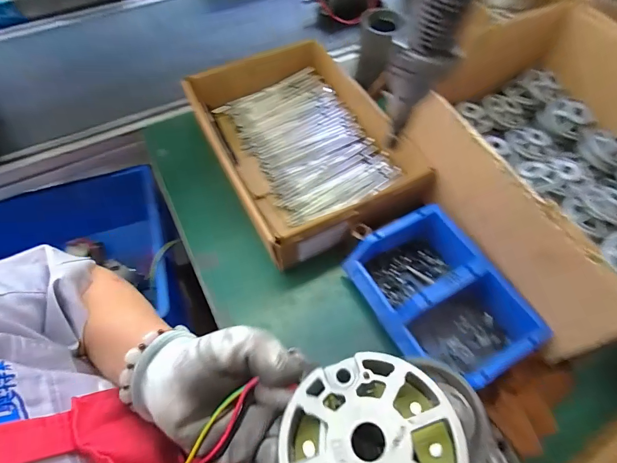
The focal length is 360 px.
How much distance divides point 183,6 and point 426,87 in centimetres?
95.4

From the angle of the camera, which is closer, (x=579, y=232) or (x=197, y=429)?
(x=197, y=429)

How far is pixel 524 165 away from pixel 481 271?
0.807ft

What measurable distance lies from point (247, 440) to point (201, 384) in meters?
0.045

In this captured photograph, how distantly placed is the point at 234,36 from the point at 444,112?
68.3 cm

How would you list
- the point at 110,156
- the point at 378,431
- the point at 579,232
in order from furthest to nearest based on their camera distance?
the point at 110,156, the point at 579,232, the point at 378,431

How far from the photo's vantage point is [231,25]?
91.0 cm

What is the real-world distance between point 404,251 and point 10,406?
1.540 ft

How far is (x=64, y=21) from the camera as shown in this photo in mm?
914

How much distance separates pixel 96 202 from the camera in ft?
2.621

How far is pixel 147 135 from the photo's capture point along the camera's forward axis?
2.337 ft

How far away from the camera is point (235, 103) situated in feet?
2.215

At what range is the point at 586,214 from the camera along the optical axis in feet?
1.783

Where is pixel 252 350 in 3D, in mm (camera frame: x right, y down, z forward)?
(-33, 70, 210)

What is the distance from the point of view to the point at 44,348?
272 mm

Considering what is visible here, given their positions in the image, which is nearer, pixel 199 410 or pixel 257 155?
pixel 199 410

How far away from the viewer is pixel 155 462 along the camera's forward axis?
0.242 metres

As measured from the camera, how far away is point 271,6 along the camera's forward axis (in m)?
0.925

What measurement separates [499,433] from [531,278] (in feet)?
0.595

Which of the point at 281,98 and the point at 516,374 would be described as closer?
the point at 516,374

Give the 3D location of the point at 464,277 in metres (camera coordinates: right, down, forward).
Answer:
(0.196, 0.058, 0.449)

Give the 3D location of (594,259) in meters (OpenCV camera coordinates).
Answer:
(0.285, 0.028, 0.356)

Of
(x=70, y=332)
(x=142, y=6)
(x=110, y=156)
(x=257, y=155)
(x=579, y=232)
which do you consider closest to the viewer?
(x=70, y=332)
